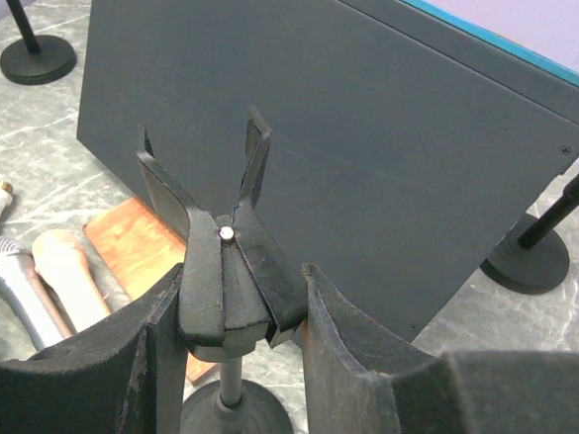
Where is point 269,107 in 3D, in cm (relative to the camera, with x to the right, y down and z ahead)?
(-1.6, -8.7, 34.1)

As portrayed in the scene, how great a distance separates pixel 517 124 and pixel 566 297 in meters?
0.34

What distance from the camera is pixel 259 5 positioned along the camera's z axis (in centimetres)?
32.0

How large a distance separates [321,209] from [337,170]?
35 millimetres

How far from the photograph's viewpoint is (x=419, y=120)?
0.913 feet

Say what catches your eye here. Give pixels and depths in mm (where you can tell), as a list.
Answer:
- round-based stand [231, 390]
- tall dark panel [351, 113]: 303 mm

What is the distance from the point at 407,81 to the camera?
276mm

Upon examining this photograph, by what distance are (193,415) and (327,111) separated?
0.919 ft

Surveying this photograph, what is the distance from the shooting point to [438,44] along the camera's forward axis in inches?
10.21

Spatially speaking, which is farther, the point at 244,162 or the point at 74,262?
the point at 74,262

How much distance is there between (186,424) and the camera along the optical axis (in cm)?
36.5

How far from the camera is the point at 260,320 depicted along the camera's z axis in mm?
116

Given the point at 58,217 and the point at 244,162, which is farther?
the point at 58,217

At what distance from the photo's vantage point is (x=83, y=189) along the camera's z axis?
0.51 m

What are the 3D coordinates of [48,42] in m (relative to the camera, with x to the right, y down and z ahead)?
(-0.382, -0.277, 0.653)

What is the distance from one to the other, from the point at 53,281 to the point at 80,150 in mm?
213

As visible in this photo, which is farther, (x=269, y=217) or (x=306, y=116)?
(x=269, y=217)

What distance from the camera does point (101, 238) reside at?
462mm
